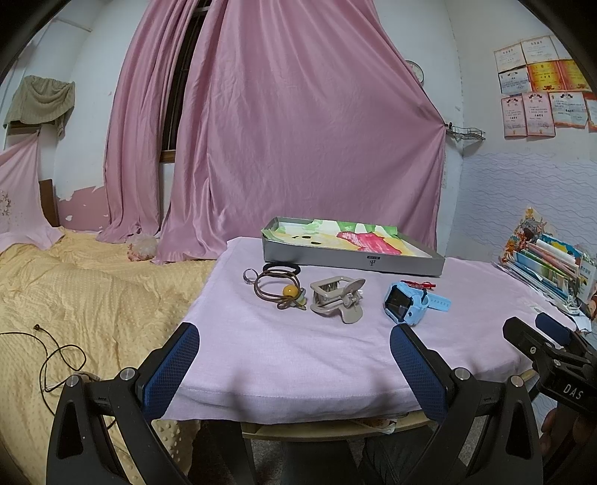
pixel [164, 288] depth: 73.3 centimetres
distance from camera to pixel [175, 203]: 107.4 centimetres
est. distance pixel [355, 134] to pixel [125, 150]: 150.3 centimetres
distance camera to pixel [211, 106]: 92.1 centimetres
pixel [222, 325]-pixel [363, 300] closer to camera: Pixel [222, 325]
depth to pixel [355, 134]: 107.7 centimetres
